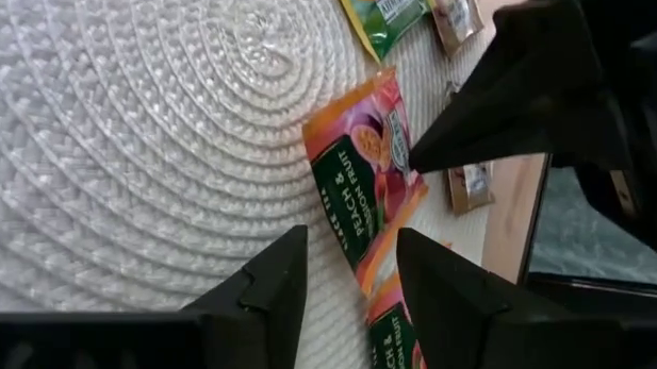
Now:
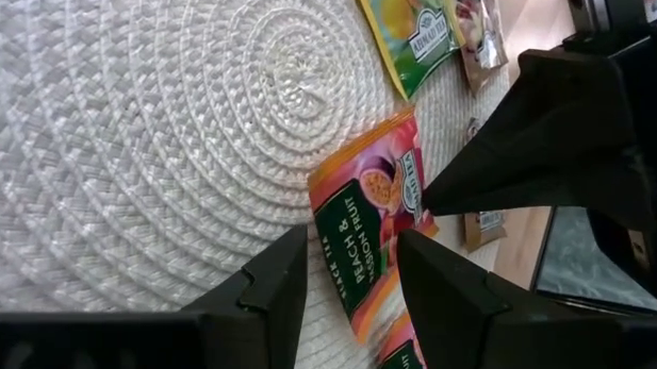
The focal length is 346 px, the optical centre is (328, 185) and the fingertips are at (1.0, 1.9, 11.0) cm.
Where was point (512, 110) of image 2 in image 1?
[490, 65]
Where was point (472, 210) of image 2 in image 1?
[457, 164]
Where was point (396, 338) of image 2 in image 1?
[386, 300]
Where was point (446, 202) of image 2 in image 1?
[432, 159]
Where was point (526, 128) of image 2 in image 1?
[502, 77]
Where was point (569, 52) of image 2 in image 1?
[537, 0]
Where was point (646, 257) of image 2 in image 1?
[632, 204]
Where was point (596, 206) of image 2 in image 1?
[575, 150]
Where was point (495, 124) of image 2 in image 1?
[475, 81]
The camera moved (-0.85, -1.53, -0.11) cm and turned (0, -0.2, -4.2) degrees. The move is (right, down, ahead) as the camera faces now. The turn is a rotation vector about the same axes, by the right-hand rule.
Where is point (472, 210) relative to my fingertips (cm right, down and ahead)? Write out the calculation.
In image 1: (457, 164)
Lens distortion: small
Without the rotation = (457, 164) rotated by (0, 0.2, 4.2) degrees = (460, 174)
Disparity in y = 174 − 210 = -36 px
Pixels from centre = 174 − 185 = -11 px
Depth = (focal length × move down − pixels from centre × move ahead) / disparity = (346 × (-1.53) − (-11) × (-0.11)) / (-36) = (-529.38 − 1.21) / (-36) = -530.59 / (-36) = 14.7 cm
Right of the camera = (x − centre x) × depth / focal length = (472 − 328) × 14.7 / 346 = 6.1 cm
Down from the camera = (y − centre y) × depth / focal length = (210 − 185) × 14.7 / 346 = 1.1 cm
Offset = (right, down, depth) − fingertips = (6.1, 1.1, 14.7) − (1.0, 1.9, 11.0) = (5.1, -0.8, 3.7) cm
Between the fingers? no
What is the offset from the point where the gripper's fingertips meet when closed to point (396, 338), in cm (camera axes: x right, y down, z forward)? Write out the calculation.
In image 1: (386, 300)
Lens distortion: small
Without the rotation = (386, 300) rotated by (0, 0.2, 4.2) degrees = (379, 304)
Disparity in y = 304 − 338 = -34 px
Pixels from centre = 304 − 185 = 119 px
Depth = (focal length × move down − pixels from centre × move ahead) / disparity = (346 × (-1.53) − 119 × (-0.11)) / (-34) = (-529.38 − (-13.09)) / (-34) = -516.29 / (-34) = 15.2 cm
Right of the camera = (x − centre x) × depth / focal length = (396 − 328) × 15.2 / 346 = 3.0 cm
Down from the camera = (y − centre y) × depth / focal length = (338 − 185) × 15.2 / 346 = 6.7 cm
Offset = (right, down, depth) − fingertips = (3.0, 6.7, 15.2) − (1.0, 1.9, 11.0) = (2.0, 4.8, 4.2) cm
Between the fingers? no
